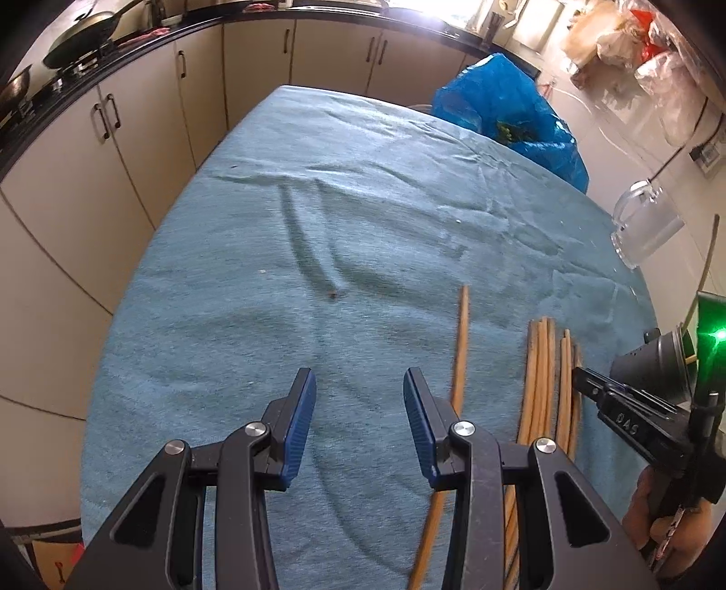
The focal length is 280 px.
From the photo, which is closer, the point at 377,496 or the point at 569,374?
the point at 377,496

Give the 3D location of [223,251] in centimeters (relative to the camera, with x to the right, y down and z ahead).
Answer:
(-9.4, -3.6, 17.3)

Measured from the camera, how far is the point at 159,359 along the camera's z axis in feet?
0.436

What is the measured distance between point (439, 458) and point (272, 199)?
205 mm

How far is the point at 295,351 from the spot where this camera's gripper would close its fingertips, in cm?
4.6

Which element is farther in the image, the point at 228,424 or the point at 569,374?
the point at 569,374

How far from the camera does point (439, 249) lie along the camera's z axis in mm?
214

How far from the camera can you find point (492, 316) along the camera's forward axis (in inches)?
7.77

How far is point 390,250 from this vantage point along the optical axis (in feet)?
0.665

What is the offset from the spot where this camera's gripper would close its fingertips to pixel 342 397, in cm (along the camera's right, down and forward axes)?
(-1.0, 1.8, 2.0)

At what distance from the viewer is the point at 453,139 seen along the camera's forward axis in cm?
31.1

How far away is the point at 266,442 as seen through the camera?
0.075m

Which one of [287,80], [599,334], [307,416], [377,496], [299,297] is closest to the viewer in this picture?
[307,416]

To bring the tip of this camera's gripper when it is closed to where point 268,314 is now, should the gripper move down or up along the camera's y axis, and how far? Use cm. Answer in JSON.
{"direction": "up", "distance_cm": 2.8}

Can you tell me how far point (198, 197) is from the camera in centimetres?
18.9

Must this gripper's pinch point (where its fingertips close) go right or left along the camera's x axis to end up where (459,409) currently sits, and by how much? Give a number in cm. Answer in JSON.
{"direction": "right", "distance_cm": 6.3}

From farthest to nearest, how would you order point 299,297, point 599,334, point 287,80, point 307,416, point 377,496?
point 287,80
point 599,334
point 299,297
point 377,496
point 307,416

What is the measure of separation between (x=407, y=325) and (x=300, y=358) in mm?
71

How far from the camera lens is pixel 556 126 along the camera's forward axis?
416 millimetres

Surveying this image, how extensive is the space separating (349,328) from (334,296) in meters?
0.023

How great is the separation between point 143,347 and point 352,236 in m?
0.164

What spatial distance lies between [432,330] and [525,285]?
11.4cm

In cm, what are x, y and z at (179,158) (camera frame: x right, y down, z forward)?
(-78.0, -62.5, 89.2)

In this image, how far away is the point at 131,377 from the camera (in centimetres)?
12.2

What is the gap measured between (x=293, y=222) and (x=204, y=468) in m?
0.172

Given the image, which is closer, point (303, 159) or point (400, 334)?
point (400, 334)

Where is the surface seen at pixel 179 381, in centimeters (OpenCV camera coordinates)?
(-10.4, 4.5, 13.2)
